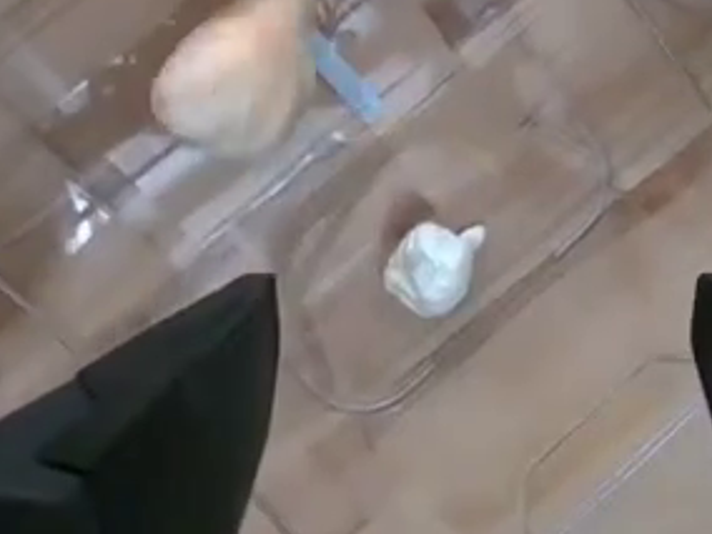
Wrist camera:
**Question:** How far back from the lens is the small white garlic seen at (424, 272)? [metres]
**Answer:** 0.29 m

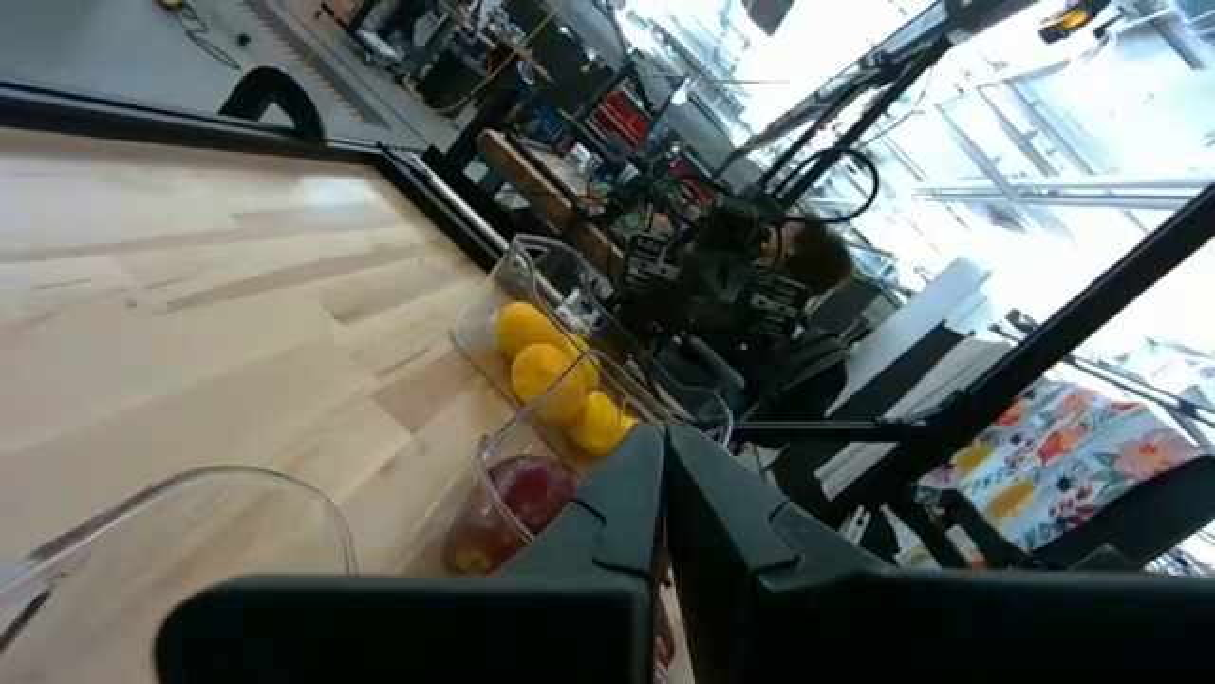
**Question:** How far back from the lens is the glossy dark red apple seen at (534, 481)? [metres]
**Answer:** 0.33 m

